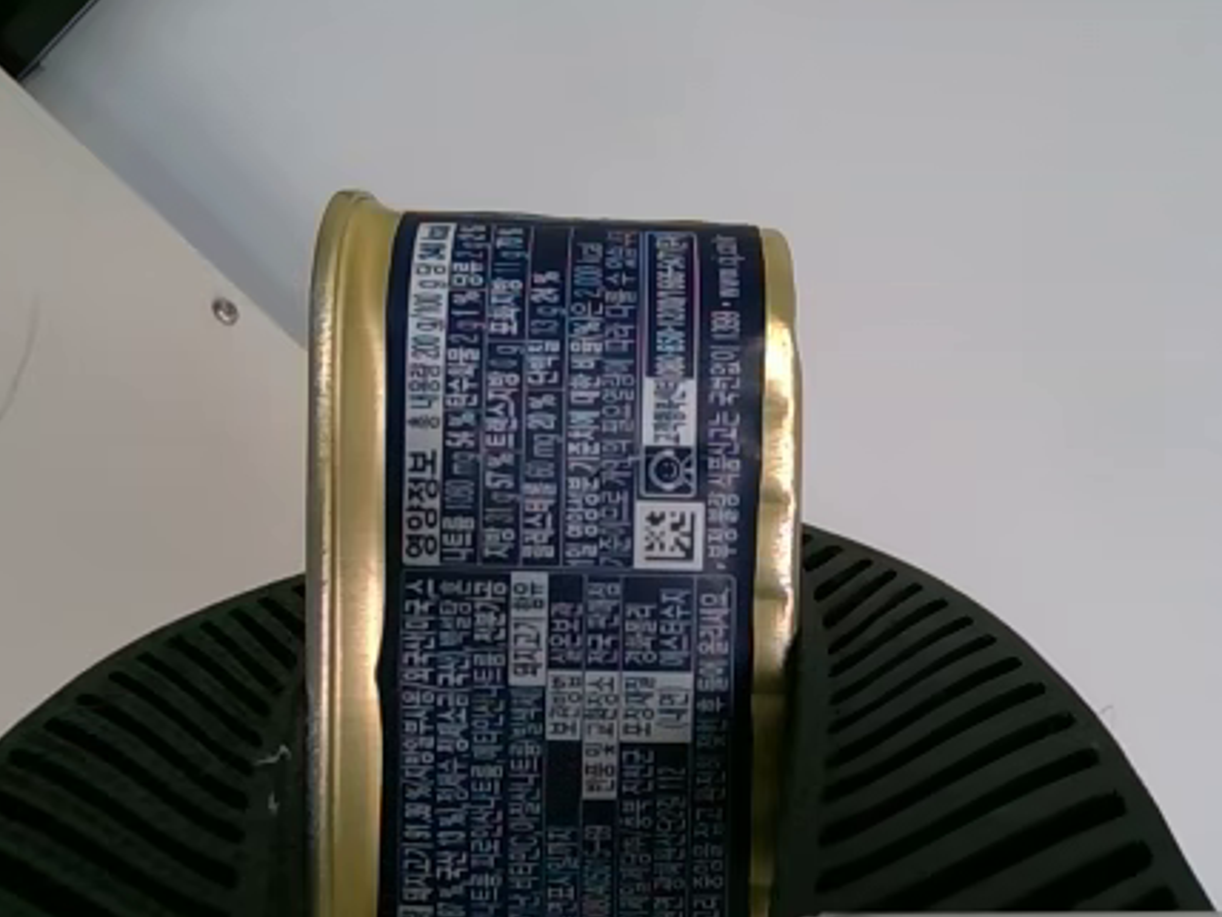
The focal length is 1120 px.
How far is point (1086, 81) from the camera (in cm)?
49.5
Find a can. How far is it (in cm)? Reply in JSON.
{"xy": [572, 815], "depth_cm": 10.7}
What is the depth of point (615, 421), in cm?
10.6
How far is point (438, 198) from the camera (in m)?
0.569
